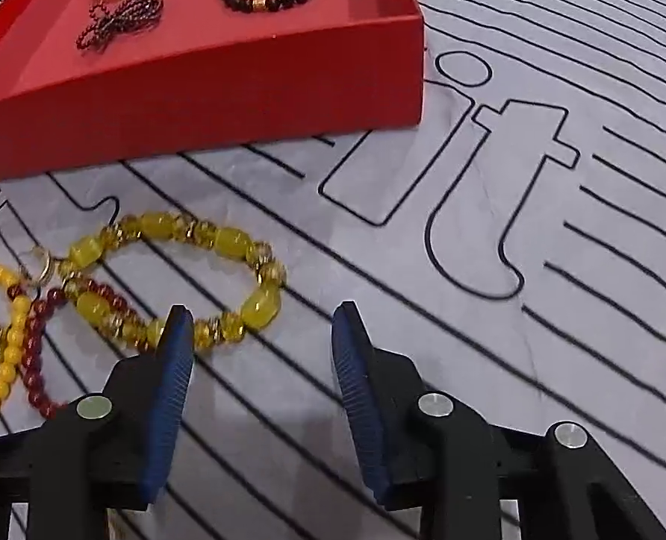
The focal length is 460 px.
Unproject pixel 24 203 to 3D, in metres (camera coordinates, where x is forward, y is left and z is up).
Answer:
(0.182, 0.145, 0.028)

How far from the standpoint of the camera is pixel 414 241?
0.510ft

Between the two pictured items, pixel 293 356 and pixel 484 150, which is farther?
pixel 484 150

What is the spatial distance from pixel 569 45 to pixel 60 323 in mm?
263

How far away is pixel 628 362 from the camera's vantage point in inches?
4.99

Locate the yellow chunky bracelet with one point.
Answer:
[184, 286]

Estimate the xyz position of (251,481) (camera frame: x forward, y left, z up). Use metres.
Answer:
(0.126, 0.022, -0.063)

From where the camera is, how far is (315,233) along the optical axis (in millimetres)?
161

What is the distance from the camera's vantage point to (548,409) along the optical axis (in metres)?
0.125

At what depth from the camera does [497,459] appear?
0.232ft

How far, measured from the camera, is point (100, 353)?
0.147 metres

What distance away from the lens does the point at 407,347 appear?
0.459ft

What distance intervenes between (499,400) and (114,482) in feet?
0.348

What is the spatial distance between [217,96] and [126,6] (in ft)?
0.497

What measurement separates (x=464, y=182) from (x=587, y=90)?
0.278 ft

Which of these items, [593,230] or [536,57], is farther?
[536,57]

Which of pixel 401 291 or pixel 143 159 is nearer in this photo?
pixel 401 291

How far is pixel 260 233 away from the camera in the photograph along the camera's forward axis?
0.534ft
